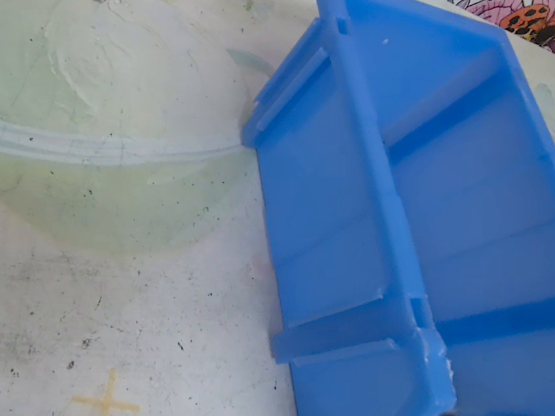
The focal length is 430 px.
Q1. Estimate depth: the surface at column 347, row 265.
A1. 218 mm

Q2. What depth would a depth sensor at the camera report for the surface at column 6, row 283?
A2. 202 mm

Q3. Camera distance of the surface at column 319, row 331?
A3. 221 mm

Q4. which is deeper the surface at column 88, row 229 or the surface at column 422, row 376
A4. The surface at column 88, row 229

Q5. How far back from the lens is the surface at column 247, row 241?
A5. 284 mm

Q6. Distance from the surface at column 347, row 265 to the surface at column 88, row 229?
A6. 141 mm

